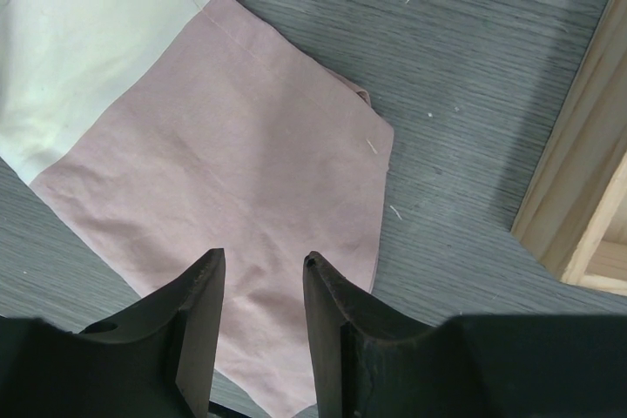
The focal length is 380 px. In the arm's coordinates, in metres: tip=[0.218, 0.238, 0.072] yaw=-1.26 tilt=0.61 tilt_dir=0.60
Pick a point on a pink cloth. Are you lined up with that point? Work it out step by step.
Pink cloth: at (231, 160)
Where the gripper would land if lowered vertically: (284, 214)
Error right in the picture ≈ -0.029 m
Error up in the picture ≈ 0.029 m
Picture right, in the arm's axes = (cos(yaw), sin(yaw)) = (cos(-1.26), sin(-1.26)) = (0.306, -0.952)
Picture up, in the arm's axes = (-sin(yaw), cos(yaw)) = (0.952, 0.306)
Move = error right × picture right + error up × picture up = -0.029 × (0.306, -0.952) + 0.029 × (0.952, 0.306) = (0.019, 0.036) m
New position = tip + move = (0.218, 0.238) + (0.019, 0.036) = (0.237, 0.274) m
Distance to move = √(0.019² + 0.036²) = 0.041 m
Lined up (within 0.02 m)? 0.041 ≥ 0.02, so no
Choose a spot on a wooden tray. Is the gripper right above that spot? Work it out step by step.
Wooden tray: at (576, 226)
Where the gripper would land if lowered vertically: (284, 214)
Error right in the picture ≈ 0.117 m
Error up in the picture ≈ 0.016 m, after correcting for the viewing angle (in raw pixels, the point is below the landing spot)
Picture right, in the arm's axes = (cos(yaw), sin(yaw)) = (cos(-1.26), sin(-1.26)) = (0.306, -0.952)
Picture up, in the arm's axes = (-sin(yaw), cos(yaw)) = (0.952, 0.306)
Move = error right × picture right + error up × picture up = 0.117 × (0.306, -0.952) + 0.016 × (0.952, 0.306) = (0.051, -0.106) m
New position = tip + move = (0.218, 0.238) + (0.051, -0.106) = (0.269, 0.132) m
Distance to move = √(0.051² + (-0.106)²) = 0.118 m
Lined up (within 0.02 m)? 0.118 ≥ 0.02, so no
